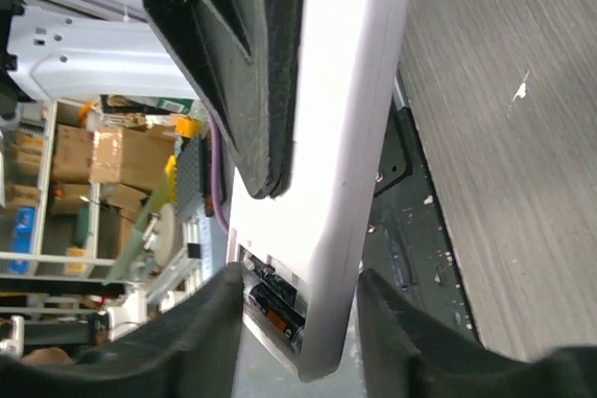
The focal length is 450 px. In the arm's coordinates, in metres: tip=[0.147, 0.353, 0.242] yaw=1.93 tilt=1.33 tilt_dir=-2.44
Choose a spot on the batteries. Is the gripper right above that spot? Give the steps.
Batteries: pixel (276, 317)
Where the gripper would land: (300, 268)
Offset right in the image ≈ 0.004 m
Offset up in the image ≈ -0.017 m
Image right, in the arm's axes = (cos(yaw), sin(yaw)) = (cos(1.93), sin(1.93)) = (-0.352, 0.936)
Image up, in the arm's axes = (-sin(yaw), cos(yaw)) = (-0.936, -0.352)
Move = offset right × image right + offset up × image up = 0.004 × (-0.352, 0.936) + (-0.017) × (-0.936, -0.352) = (0.015, 0.010) m
New position = tip + move = (0.147, 0.353) + (0.015, 0.010) = (0.162, 0.363) m
Length of the move = √(0.015² + 0.010²) = 0.018 m
Lined up (within 0.02 m)? 0.018 < 0.02, so yes
